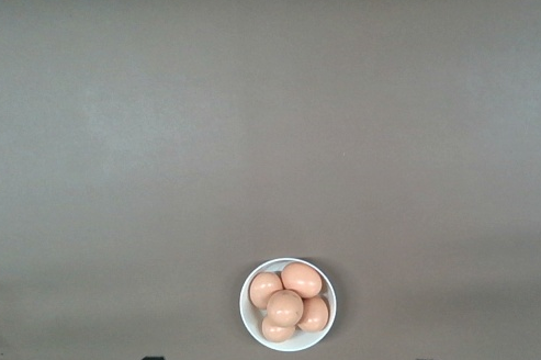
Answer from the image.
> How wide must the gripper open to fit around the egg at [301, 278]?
Approximately 3.3 centimetres.
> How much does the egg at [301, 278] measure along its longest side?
Roughly 5.0 centimetres at its longest.
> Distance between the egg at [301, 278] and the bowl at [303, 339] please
Best guess: 8.3 centimetres.
